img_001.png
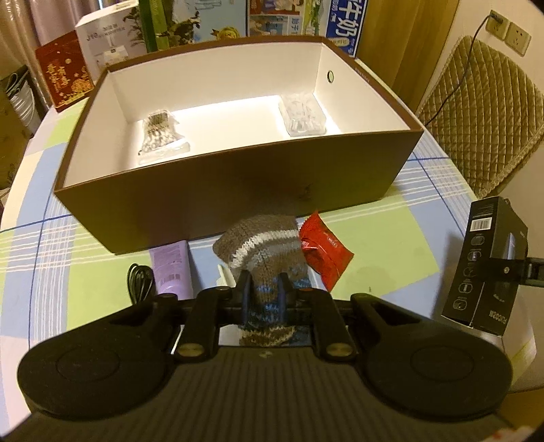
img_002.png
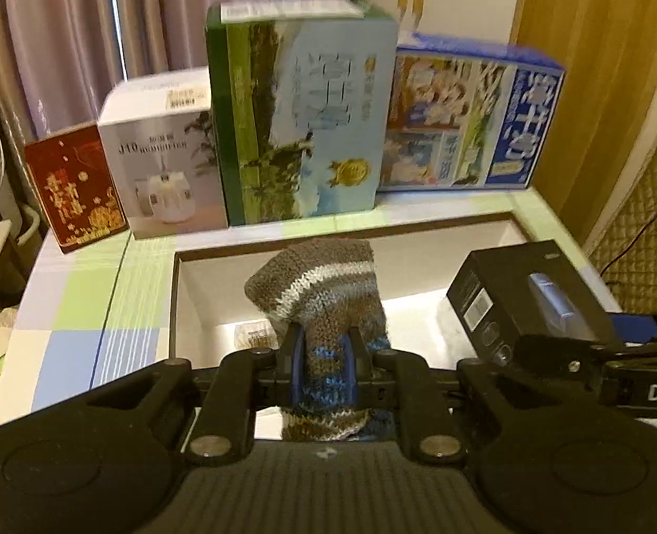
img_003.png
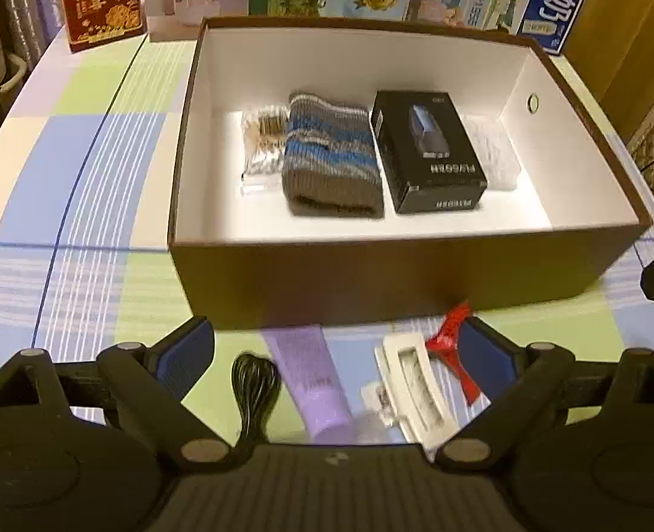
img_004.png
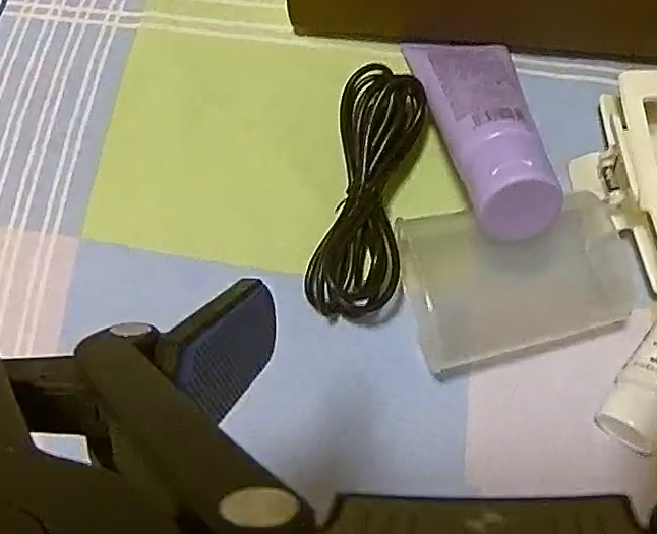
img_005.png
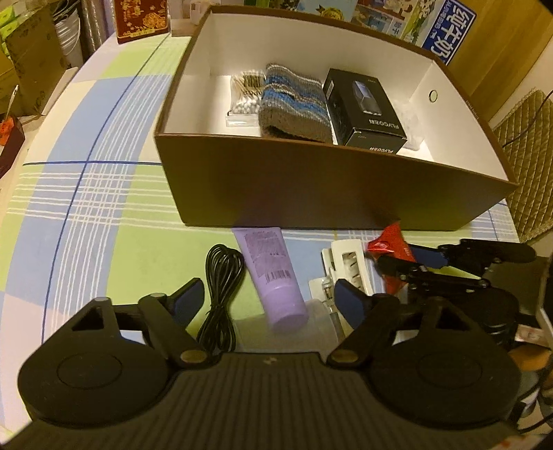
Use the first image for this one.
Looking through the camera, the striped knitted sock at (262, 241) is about 15.1cm away.
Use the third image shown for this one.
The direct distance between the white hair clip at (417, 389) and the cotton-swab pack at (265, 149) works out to 24.8cm.
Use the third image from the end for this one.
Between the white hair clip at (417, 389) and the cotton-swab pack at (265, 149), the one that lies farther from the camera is the cotton-swab pack.
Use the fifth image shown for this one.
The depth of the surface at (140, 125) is 27.8cm.
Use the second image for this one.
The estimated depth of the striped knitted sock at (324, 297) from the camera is 14.9cm.
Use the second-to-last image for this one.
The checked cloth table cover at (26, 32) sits 30.9cm from the camera.
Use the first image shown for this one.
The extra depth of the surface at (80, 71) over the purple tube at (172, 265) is 14.6cm.
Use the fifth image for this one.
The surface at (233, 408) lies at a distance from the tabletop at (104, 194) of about 26.3cm.
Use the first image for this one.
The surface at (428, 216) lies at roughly 29.6cm from the camera.
